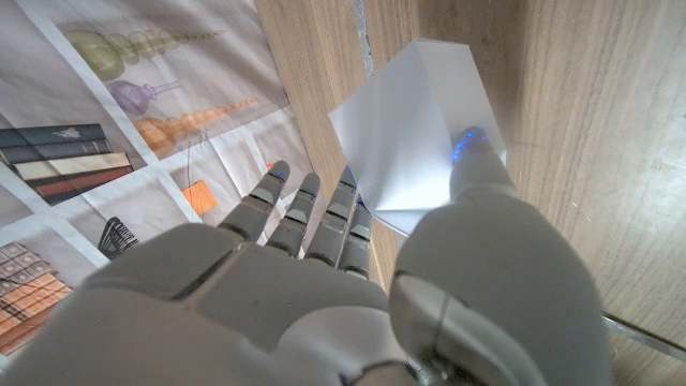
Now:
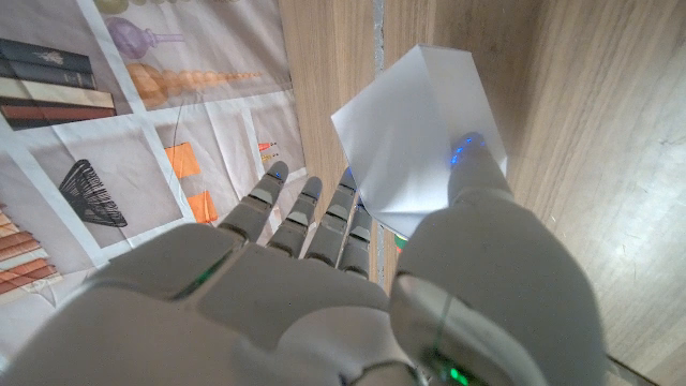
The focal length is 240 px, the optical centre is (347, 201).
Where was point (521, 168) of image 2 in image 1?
[532, 157]
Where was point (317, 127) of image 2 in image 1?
[320, 137]
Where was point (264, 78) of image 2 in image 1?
[261, 102]
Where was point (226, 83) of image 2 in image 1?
[226, 115]
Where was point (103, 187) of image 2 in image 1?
[134, 238]
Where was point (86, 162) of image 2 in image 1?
[116, 219]
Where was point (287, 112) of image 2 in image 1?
[289, 127]
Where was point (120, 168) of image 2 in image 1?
[146, 218]
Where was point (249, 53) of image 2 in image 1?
[242, 80]
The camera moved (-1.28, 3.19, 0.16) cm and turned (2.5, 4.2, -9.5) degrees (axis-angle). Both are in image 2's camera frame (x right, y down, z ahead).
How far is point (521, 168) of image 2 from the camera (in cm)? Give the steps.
Same point in image 1: (532, 157)
Lens distortion: small
Without the rotation = (532, 157) rotated by (-2.5, -4.2, 9.5) degrees = (508, 198)
Parallax in y = 198 - 168 = 30 px
Pixels from centre = 198 - 201 = -3 px
Depth = (focal length * move down - pixels from centre * move ahead) / parallax = (240 * 3.19 - (-3) * 0.16) / 30 = (765.6 - (-0.48)) / 30 = 766.08 / 30 = 25.5 cm
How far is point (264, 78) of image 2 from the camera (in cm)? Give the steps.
Same point in image 1: (261, 102)
Lens distortion: small, but non-square pixels can throw off triangulation
Depth: about 47.4 cm
